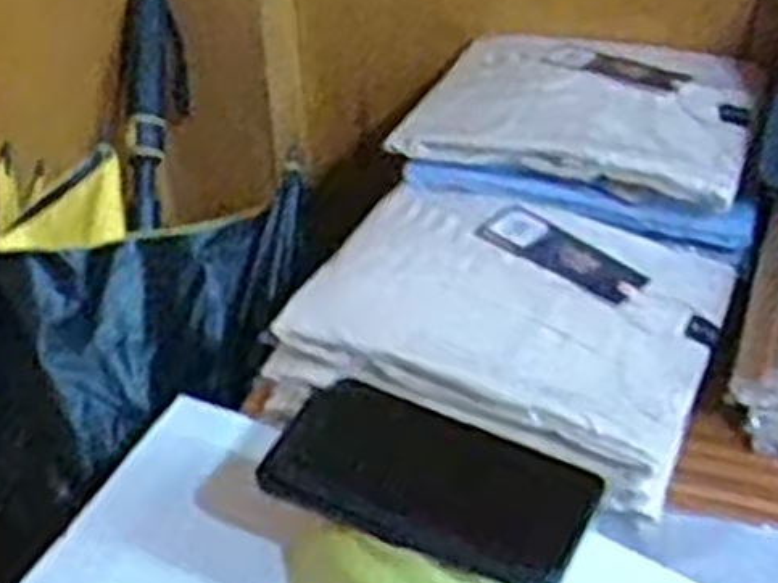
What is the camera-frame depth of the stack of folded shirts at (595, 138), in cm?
97.5
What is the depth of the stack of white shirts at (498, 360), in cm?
83.3
